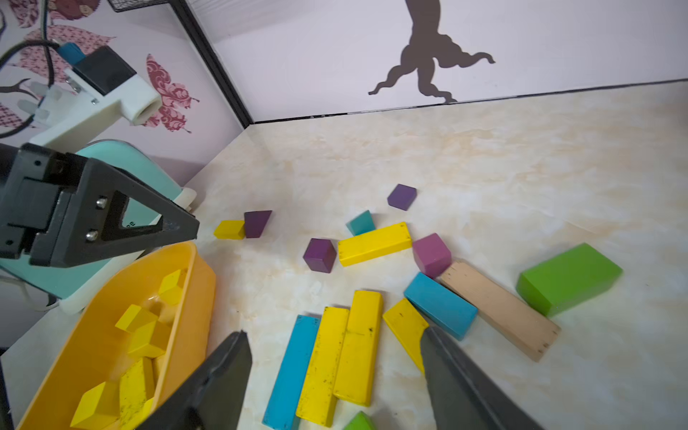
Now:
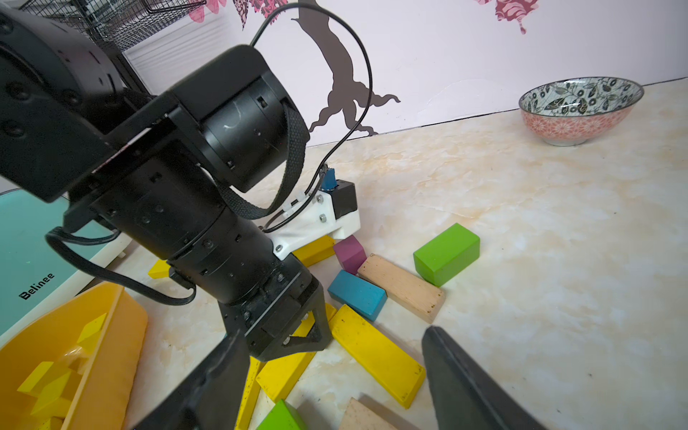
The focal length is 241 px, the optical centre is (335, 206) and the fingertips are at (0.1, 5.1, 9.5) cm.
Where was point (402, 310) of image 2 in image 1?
[497, 337]
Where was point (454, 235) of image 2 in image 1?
[586, 260]
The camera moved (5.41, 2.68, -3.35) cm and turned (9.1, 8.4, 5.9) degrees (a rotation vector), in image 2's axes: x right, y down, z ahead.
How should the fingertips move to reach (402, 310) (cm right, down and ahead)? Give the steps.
Match in image 1: (497, 337)
Lens distortion: small
With the camera's turn undone = (497, 337) rotated by (-9.1, -8.4, -5.9) degrees = (476, 360)
Disparity in x = 476 - 402 = 74 px
Pixels from centre = 476 - 335 = 141 px
Depth = (focal length · move right - pixels from centre · move ahead) / disparity = (241 · 5.41 - 141 · (-3.35)) / 74 = (1303.81 - (-472.35)) / 74 = 1776.16 / 74 = 24.0 cm
Right of the camera ≈ 6.7 cm
Down from the camera ≈ 9.6 cm
Offset = (right, down, depth) - fingertips = (6.7, 9.6, 24.0) - (0.1, 5.1, 9.5) = (6.6, 4.5, 14.5) cm
Would closing now pinch that exact spot? no
